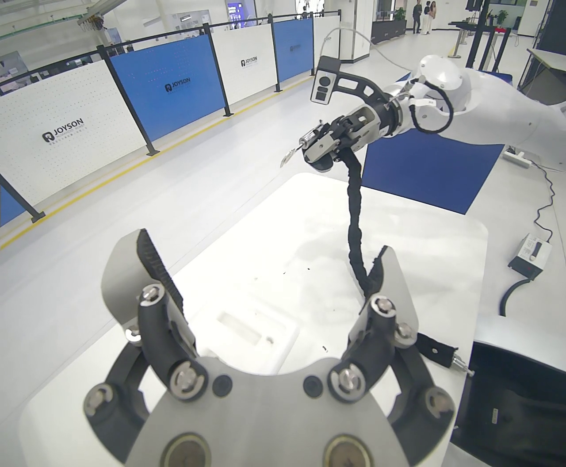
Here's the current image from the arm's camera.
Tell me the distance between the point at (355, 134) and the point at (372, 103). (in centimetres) approximately 7.5cm
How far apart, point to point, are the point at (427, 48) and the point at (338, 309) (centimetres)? approximately 657.0cm
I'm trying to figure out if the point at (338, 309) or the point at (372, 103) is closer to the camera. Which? the point at (372, 103)
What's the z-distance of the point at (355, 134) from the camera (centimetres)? approximately 31.1cm
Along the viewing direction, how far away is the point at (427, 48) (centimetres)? approximately 420.6cm
